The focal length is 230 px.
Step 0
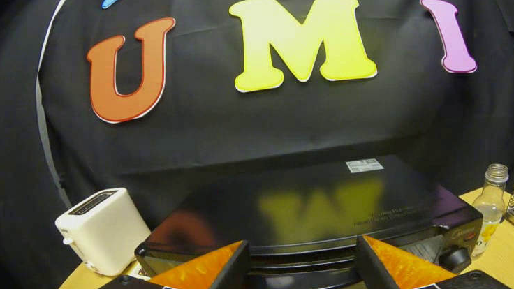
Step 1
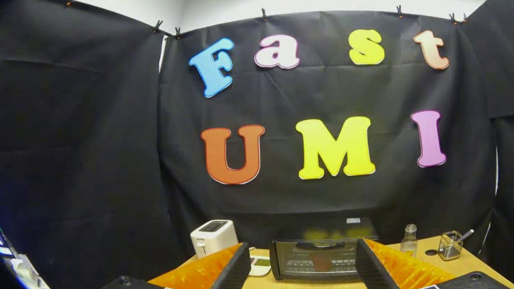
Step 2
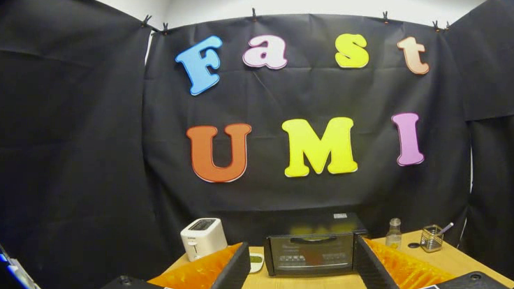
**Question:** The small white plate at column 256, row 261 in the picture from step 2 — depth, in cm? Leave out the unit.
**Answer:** 73.5

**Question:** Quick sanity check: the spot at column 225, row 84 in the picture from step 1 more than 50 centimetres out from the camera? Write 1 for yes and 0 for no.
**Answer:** 1

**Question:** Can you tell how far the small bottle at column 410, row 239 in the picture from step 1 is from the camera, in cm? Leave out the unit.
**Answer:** 50.1

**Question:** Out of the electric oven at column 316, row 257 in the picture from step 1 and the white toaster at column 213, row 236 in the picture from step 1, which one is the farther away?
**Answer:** white toaster

